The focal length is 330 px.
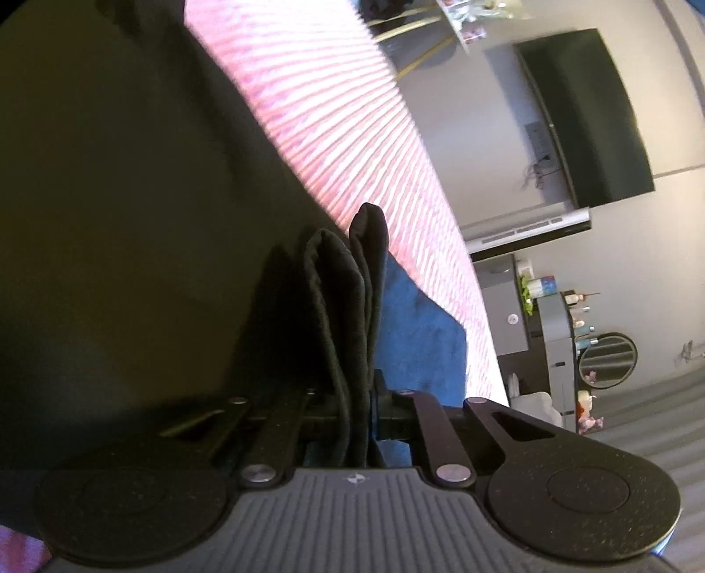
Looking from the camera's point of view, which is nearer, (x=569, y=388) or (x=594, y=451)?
(x=594, y=451)

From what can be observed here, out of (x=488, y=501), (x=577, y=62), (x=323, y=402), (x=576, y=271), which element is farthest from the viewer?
(x=576, y=271)

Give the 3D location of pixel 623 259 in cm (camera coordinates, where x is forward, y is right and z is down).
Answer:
(142.7, 154.4, -17.3)

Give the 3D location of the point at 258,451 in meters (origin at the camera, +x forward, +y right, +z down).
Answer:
(0.066, -0.021, 0.037)

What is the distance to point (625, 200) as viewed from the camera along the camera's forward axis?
1.314 m

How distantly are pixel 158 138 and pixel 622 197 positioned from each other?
6.470ft

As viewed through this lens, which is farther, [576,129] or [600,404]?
[600,404]

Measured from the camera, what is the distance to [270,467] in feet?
0.199

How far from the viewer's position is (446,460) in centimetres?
6.3

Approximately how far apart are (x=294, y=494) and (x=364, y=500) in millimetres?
13

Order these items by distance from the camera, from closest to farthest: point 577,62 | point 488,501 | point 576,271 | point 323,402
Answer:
point 488,501 → point 323,402 → point 577,62 → point 576,271

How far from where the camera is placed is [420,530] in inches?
1.72

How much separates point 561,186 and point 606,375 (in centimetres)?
125.5

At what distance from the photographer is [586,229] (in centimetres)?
130.2

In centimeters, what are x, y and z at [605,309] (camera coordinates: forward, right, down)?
(155.9, 151.1, 12.2)

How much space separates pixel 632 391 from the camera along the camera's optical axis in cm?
159.4

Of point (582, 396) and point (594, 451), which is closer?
point (594, 451)

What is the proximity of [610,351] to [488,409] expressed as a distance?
222.7cm

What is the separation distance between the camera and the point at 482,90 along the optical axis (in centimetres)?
150.3

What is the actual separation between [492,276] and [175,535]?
164.1cm

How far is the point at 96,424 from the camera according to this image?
0.233 feet

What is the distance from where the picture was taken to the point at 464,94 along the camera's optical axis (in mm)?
1552

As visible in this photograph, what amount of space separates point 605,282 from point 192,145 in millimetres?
2070
